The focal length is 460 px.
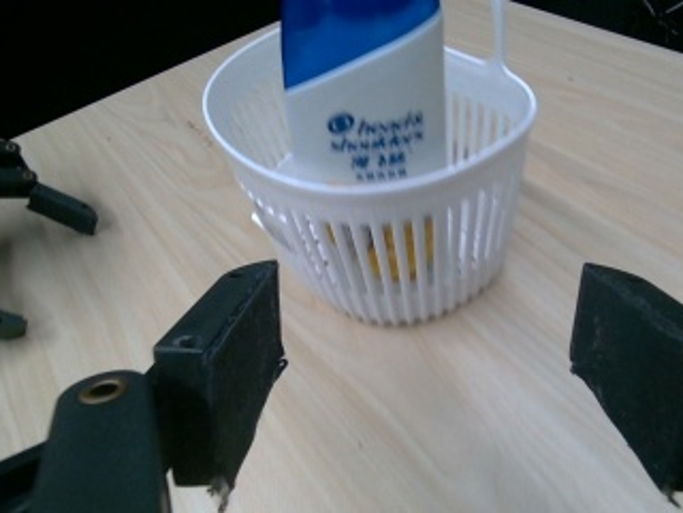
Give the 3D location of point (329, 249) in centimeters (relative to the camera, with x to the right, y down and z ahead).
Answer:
(-0.5, -0.3, 20.1)

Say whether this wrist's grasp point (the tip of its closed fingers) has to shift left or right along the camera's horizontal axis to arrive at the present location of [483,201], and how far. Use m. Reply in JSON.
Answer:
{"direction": "right", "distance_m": 0.039}

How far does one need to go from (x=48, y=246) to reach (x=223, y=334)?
0.326 metres

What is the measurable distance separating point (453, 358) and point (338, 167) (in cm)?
11.3

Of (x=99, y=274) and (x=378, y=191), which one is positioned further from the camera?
(x=99, y=274)

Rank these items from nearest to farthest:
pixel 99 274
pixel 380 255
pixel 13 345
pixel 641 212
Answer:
pixel 380 255
pixel 641 212
pixel 13 345
pixel 99 274

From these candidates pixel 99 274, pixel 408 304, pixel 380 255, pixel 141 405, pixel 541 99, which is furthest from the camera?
pixel 541 99

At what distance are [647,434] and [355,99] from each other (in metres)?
0.121

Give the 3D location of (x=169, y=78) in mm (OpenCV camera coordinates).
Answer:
(-169, -177, 474)

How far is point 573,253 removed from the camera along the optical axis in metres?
0.249

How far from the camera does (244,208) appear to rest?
32.6 cm

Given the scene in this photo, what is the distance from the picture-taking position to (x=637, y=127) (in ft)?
0.999

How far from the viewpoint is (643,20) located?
115.7 cm

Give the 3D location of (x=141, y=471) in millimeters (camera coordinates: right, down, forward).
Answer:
(-22, 23, 52)

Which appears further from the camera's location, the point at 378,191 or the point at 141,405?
the point at 378,191

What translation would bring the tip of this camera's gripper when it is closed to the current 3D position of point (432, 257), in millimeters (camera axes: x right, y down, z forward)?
(22, -8, 90)

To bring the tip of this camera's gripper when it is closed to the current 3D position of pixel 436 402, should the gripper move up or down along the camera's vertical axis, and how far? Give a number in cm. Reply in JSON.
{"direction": "down", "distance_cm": 5.9}

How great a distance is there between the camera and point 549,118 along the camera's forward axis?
327 mm

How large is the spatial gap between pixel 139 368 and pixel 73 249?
125 mm

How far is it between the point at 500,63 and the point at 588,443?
168mm

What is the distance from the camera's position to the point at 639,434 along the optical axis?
2.88 inches

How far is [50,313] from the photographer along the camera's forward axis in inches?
11.74

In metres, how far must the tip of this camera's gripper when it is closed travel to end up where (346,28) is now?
0.083

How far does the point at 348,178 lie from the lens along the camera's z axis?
0.174 metres

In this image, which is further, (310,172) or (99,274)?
(99,274)

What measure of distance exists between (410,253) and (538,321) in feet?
0.270

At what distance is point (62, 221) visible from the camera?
0.325 metres
